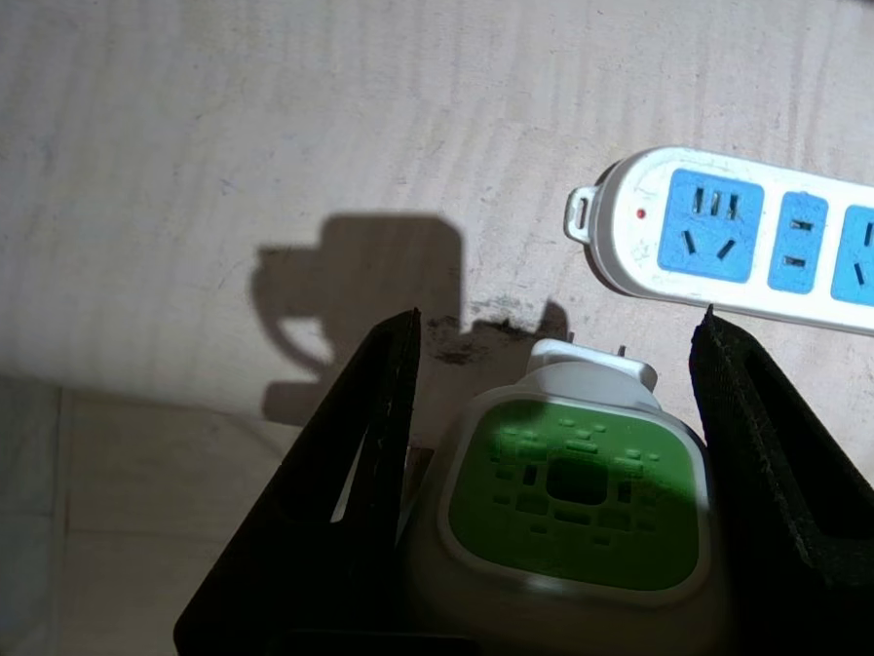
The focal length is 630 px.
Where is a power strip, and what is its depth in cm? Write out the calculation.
Position in the image: (714, 229)
Opposite edges: (796, 321), (820, 177)
Apparent size = sqrt((820 - 796)^2 + (321 - 177)^2) = 146 px
True size ≈ 5.2 cm
Depth = focal length * true size / apparent size = 630 * 5.2 / 146 = 22.4 cm
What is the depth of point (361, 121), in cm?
23.0
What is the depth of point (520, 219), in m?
0.239
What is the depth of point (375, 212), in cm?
23.1
